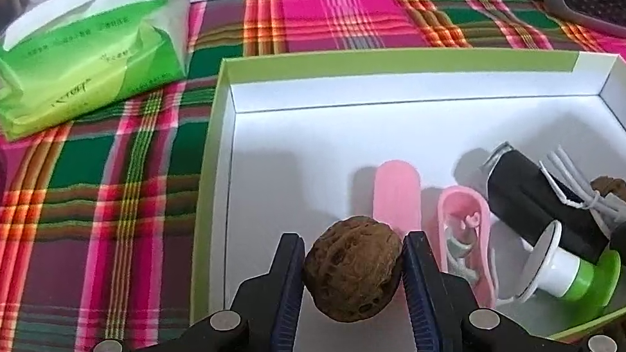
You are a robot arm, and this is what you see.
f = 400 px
**Question:** A graduated filter darkens the photo progressively toward its bottom edge. Which of the green tissue pack at (93,53) or the walnut at (353,264) gets darkened more?
**Answer:** the walnut

**Question:** To stretch a string straight from the camera to one object, which needs the longer string, the green tissue pack at (93,53) or the walnut at (353,264)?
**Answer:** the green tissue pack

**Question:** If you spun the picture half a turn, which of the green tissue pack at (93,53) or the walnut at (353,264) would sit lower in the frame?
**Answer:** the green tissue pack

**Question:** With view-space z negative in front of the camera, would the walnut at (353,264) or the green tissue pack at (93,53) have a z of greater magnitude? Answer the green tissue pack at (93,53) or the walnut at (353,264).
**Answer:** the green tissue pack

